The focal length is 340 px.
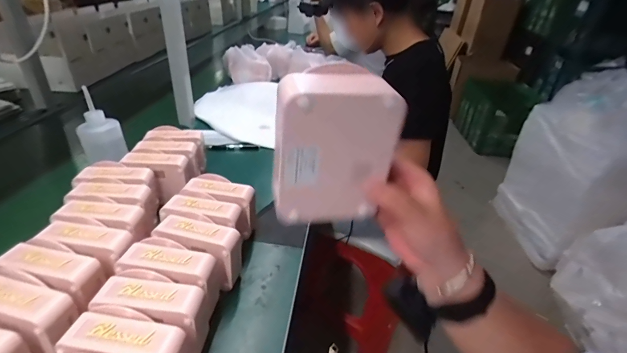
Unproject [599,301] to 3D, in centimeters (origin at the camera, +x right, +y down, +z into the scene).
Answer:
(96.9, 42.3, 115.3)

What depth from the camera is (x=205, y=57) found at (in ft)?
6.530

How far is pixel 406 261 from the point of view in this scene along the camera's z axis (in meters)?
0.336

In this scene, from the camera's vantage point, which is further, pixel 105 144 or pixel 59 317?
pixel 105 144

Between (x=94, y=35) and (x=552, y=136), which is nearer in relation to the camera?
(x=94, y=35)

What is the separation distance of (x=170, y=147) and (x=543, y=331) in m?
0.667

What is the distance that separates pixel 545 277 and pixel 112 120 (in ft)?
5.864

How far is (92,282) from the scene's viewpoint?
1.444 ft

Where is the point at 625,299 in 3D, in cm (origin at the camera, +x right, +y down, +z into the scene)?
(99.8, 39.4, 108.9)

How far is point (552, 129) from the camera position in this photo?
144.1 cm

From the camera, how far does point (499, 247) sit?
1.637 meters

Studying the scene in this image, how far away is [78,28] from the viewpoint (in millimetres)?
1140

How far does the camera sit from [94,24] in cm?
120.6

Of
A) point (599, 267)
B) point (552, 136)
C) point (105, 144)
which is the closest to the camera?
point (105, 144)

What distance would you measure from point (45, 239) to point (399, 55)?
808 mm

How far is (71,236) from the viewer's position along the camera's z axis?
471mm

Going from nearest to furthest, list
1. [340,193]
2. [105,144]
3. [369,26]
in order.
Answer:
[340,193]
[105,144]
[369,26]

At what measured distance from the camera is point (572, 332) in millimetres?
1230

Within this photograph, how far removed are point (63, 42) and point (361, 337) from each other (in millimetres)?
1368

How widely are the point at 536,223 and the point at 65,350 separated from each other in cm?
181.0

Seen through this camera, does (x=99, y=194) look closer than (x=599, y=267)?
Yes

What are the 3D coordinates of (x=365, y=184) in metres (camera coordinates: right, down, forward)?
(0.046, 0.007, 0.301)

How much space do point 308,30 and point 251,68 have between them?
3.782 ft
